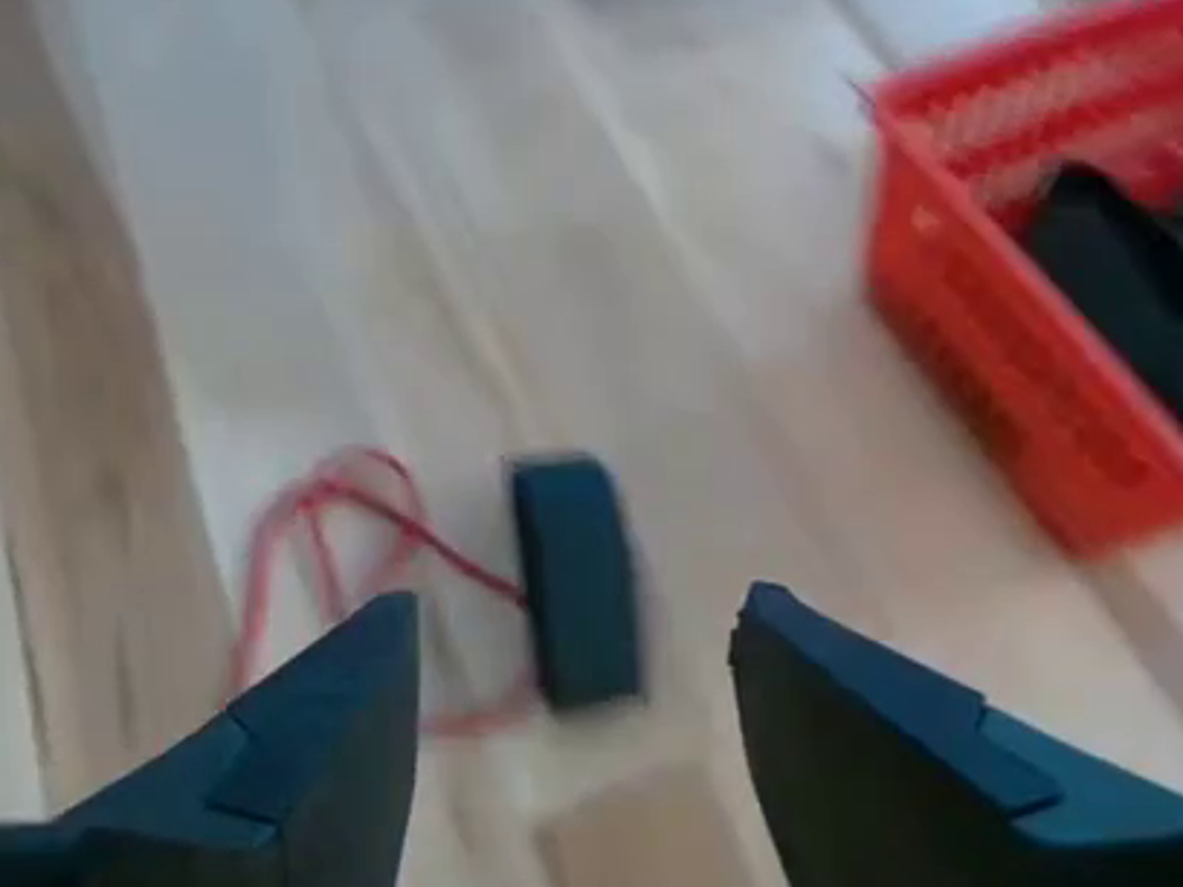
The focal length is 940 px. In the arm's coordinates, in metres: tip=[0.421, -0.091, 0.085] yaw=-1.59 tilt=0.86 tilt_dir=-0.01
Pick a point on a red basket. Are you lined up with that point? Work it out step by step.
Red basket: at (1178, 268)
Where the gripper would land if lowered vertically: (559, 778)
Offset right in the picture ≈ 0.147 m
Offset up in the picture ≈ 0.110 m
Picture right, in the arm's axes = (cos(yaw), sin(yaw)) = (cos(-1.59), sin(-1.59)) = (-0.019, -1.000)
Picture up, in the arm's axes = (-sin(yaw), cos(yaw)) = (1.000, -0.019)
Move = offset right * picture right + offset up * picture up = 0.147 * (-0.019, -1.000) + 0.110 * (1.000, -0.019) = (0.107, -0.149) m
Target = tip + move = (0.421, -0.091) + (0.107, -0.149) = (0.528, -0.240) m
Length of the move = sqrt(0.107^2 + (-0.149)^2) = 0.183 m
Lined up (within 0.02 m)? 0.183 >= 0.02, so no
